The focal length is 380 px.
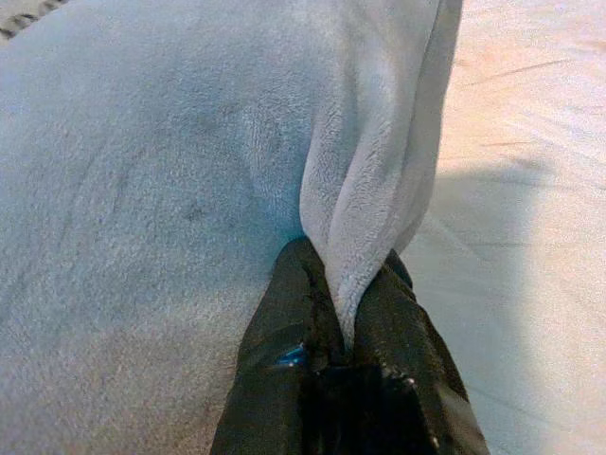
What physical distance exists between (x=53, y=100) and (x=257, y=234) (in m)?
0.062

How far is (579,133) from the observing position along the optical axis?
339 millimetres

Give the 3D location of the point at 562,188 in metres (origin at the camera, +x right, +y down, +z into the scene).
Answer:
(0.207, -0.029, 0.306)

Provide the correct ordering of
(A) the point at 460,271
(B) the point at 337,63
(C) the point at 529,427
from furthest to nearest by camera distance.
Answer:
1. (A) the point at 460,271
2. (C) the point at 529,427
3. (B) the point at 337,63

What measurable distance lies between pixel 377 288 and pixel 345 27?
67 millimetres

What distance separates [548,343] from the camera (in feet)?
0.760

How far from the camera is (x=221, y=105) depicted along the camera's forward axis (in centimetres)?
9.5

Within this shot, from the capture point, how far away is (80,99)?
0.095 meters

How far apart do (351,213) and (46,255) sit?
0.065 m

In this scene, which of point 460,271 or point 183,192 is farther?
point 460,271

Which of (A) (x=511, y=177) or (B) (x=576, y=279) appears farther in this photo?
(A) (x=511, y=177)

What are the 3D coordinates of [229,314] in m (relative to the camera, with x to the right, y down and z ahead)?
(-0.016, 0.019, 0.083)

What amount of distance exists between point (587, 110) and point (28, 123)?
428 millimetres

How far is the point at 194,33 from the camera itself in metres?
0.098

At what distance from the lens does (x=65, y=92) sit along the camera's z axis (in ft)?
0.316

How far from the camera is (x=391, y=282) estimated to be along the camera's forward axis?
0.237ft

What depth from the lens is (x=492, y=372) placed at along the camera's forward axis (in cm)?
23.4

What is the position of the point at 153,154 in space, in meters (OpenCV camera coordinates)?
(-0.036, -0.017, 0.091)

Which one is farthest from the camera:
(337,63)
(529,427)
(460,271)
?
(460,271)

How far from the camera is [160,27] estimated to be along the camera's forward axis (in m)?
0.099

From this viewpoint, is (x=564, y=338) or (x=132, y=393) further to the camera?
(x=564, y=338)

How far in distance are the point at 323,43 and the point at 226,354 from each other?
0.250 ft
